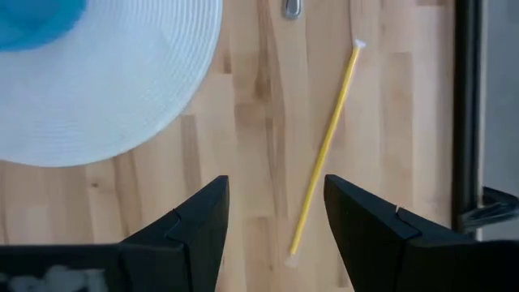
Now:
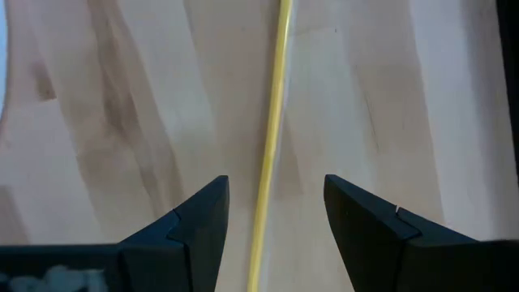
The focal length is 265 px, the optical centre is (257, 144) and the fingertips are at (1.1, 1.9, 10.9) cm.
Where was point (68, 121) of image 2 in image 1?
[234, 87]
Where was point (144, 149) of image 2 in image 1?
[271, 108]
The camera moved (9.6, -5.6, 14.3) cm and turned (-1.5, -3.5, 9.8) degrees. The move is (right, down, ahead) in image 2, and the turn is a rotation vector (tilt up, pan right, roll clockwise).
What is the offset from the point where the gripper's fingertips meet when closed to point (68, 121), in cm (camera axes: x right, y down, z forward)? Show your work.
In image 1: (234, 87)
Lens distortion: small
With the camera's turn undone = (234, 87) rotated by (1.5, 3.5, -9.8) degrees = (240, 83)
Disparity in x = 240 - 68 = 172 px
Pixels from centre = 240 - 257 = -17 px
Depth = (focal length × move right - pixels from centre × move ahead) / disparity = (265 × 9.6 - (-17) × 14.3) / 172 = (2544 - (-243.1)) / 172 = 2787.1 / 172 = 16.2 cm
Right of the camera ≈ -11.7 cm
Down from the camera ≈ -1.5 cm
Offset = (right, down, depth) - fingertips = (-11.7, -1.5, 16.2) - (1.1, 1.9, 10.9) = (-12.8, -3.4, 5.3) cm
Is that point where the fingertips would close? no
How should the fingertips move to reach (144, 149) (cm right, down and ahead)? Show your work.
In image 1: (271, 108)
Lens distortion: small
With the camera's turn undone = (271, 108) rotated by (1.5, 3.5, -9.8) degrees = (280, 97)
Disparity in x = 280 - 144 = 136 px
Pixels from centre = 280 - 257 = 23 px
Depth = (focal length × move right - pixels from centre × move ahead) / disparity = (265 × 9.6 - 23 × 14.3) / 136 = (2544 - 328.9) / 136 = 2215.1 / 136 = 16.3 cm
Right of the camera = (x - centre x) × depth / focal length = (144 - 257) × 16.3 / 265 = -7.0 cm
Down from the camera = (y - centre y) × depth / focal length = (149 - 144) × 16.3 / 265 = 0.3 cm
Offset = (right, down, depth) - fingertips = (-7.0, 0.3, 16.3) - (1.1, 1.9, 10.9) = (-8.1, -1.6, 5.4) cm
Is that point where the fingertips would close? no
